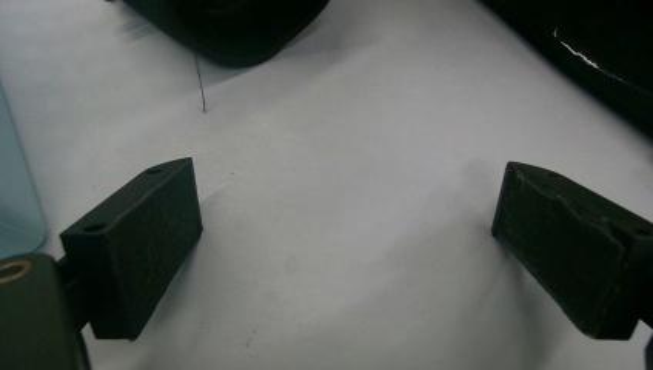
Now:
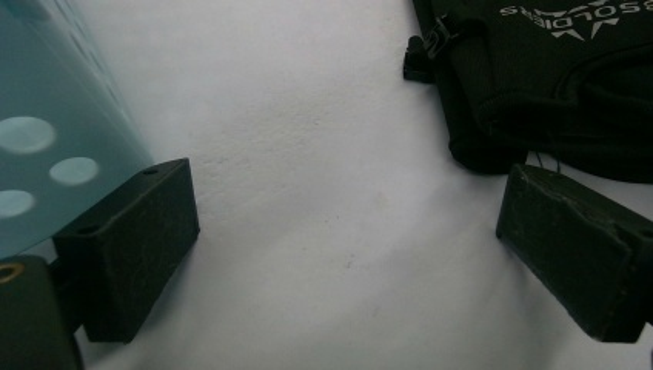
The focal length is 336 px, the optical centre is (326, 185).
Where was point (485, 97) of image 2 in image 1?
moved
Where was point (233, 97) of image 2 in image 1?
[147, 143]
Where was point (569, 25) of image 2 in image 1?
moved
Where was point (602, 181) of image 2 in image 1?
hidden
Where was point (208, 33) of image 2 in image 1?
[129, 68]
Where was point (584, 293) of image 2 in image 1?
on the gripper
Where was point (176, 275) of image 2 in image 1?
on the gripper
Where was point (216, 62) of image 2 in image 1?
[133, 102]
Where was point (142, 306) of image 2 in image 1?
on the gripper
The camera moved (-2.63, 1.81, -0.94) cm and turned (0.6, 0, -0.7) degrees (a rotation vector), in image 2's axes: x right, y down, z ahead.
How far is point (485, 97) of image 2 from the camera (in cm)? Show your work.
In image 1: it moved, so can't triangulate
Depth by eye ~ 8.7 cm
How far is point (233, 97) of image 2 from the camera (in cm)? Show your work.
In image 1: (147, 143)
Lens distortion: small
Without the rotation = (147, 143) rotated by (-0.6, 0, 0.7) degrees = (148, 144)
Parallax in x = 148 - 233 = -85 px
Pixels from centre = 148 - 326 = -178 px
Depth = (focal length * move right - pixels from centre * move ahead) / parallax = (336 * (-2.63) - (-178) * (-0.94)) / (-85) = (-883.68 - 167.32) / (-85) = -1051 / (-85) = 12.4 cm
